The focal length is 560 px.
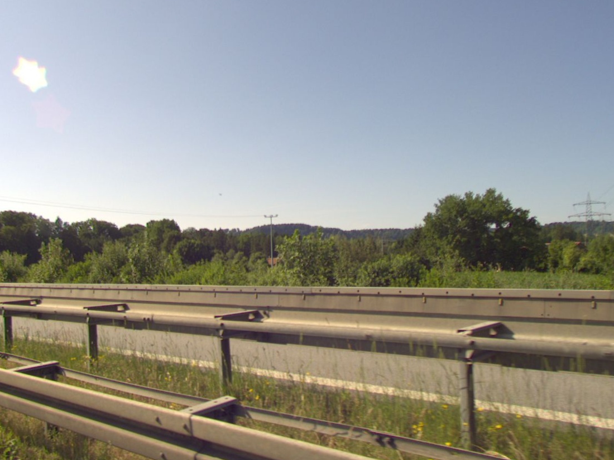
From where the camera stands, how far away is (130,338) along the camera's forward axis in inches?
365

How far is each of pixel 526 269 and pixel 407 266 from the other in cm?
371

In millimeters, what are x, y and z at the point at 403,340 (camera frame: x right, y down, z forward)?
(584, 665, 3469)

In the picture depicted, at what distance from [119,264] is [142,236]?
2.89 meters

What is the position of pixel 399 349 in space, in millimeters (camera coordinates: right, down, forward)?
(638, 811, 3910)

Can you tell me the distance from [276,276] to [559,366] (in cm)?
1851

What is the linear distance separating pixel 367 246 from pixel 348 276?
5.88 feet

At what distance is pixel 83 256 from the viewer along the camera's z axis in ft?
104

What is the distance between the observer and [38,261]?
35382mm

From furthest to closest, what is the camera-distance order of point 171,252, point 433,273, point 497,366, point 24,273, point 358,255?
point 24,273, point 171,252, point 358,255, point 433,273, point 497,366

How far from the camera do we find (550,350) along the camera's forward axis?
9.76 feet

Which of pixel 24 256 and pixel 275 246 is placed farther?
pixel 24 256

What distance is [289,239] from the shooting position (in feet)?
69.7

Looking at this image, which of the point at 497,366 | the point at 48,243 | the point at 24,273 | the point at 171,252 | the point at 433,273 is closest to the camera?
the point at 497,366

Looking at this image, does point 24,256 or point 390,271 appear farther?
point 24,256

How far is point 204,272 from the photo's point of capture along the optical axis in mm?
25525

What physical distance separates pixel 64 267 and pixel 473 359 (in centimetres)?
3393

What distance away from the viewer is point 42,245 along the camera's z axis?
114 ft

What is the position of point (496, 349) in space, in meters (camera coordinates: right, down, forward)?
(1.03, 0.64, 3.15)

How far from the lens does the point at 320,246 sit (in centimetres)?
2148

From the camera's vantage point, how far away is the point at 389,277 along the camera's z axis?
19.1 metres

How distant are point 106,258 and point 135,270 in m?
3.25

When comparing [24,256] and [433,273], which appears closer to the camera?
[433,273]
